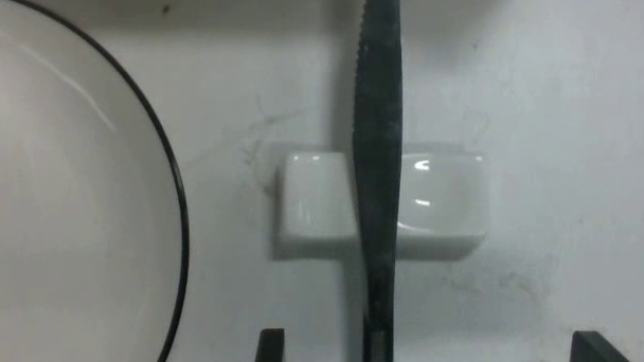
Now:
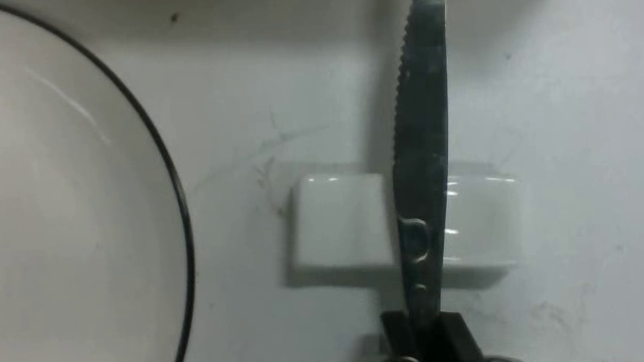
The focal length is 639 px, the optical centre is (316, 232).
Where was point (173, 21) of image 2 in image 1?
[164, 13]
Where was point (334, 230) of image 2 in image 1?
[316, 204]
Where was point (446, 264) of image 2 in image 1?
[419, 235]
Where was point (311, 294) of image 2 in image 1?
[296, 267]
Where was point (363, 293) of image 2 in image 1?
[341, 265]
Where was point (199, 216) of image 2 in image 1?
[190, 194]
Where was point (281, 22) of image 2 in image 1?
[266, 15]
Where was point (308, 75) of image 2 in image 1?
[292, 64]
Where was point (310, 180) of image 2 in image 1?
[295, 159]
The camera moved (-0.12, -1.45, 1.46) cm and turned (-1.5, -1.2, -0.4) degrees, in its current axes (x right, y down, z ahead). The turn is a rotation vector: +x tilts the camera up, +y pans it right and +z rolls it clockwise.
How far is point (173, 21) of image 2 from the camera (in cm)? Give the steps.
Same point in image 1: (164, 13)
Lens distortion: small
Without the rotation = (164, 13) rotated by (1.5, 1.2, 0.4) degrees = (178, -6)
Disparity in y = -6 − 21 = -27 px
Pixels from centre = -6 − 232 = -238 px
Depth = (focal length × move down − pixels from centre × move ahead) / disparity = (639 × (-1.45) − (-238) × 1.46) / (-27) = (-926.55 − (-347.48)) / (-27) = -579.07 / (-27) = 21.4 cm
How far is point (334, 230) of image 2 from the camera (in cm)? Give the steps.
Same point in image 1: (316, 204)
Lens distortion: small
Without the rotation = (316, 204) rotated by (1.5, 1.2, 0.4) degrees = (330, 187)
Disparity in y = 187 − 230 = -43 px
Pixels from centre = 187 − 232 = -45 px
Depth = (focal length × move down − pixels from centre × move ahead) / disparity = (639 × (-1.45) − (-45) × 1.46) / (-43) = (-926.55 − (-65.7)) / (-43) = -860.85 / (-43) = 20.0 cm
